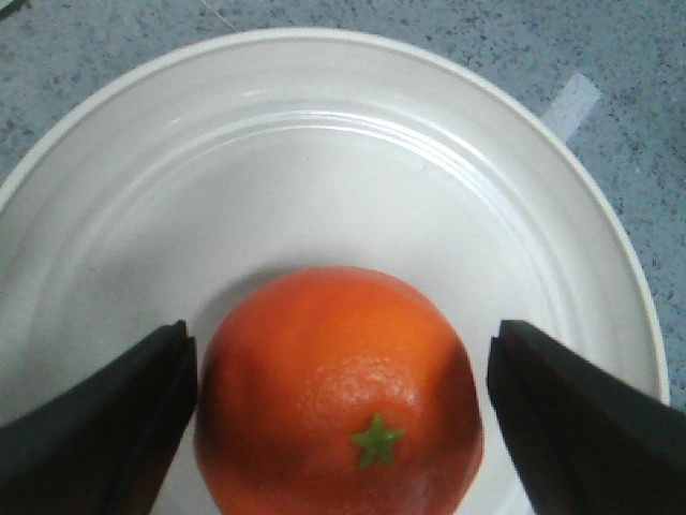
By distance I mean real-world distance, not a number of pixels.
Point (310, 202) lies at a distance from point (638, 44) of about 17.2 cm.
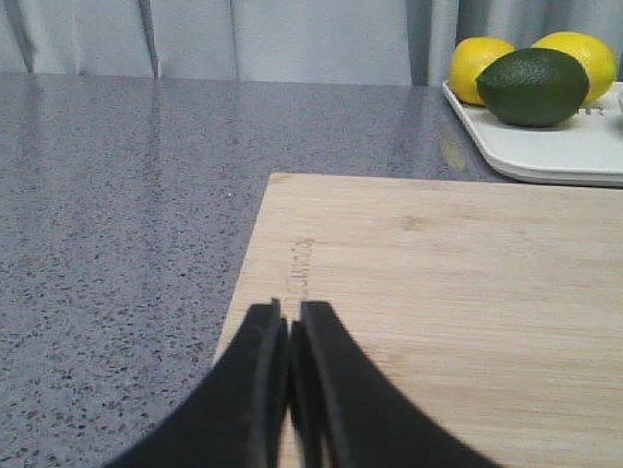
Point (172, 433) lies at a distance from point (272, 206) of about 26.5 cm.
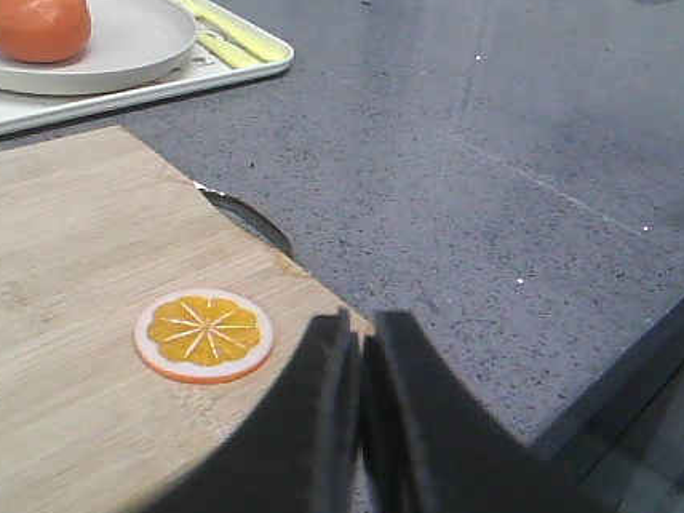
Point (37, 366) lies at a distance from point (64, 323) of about 2.7 cm.
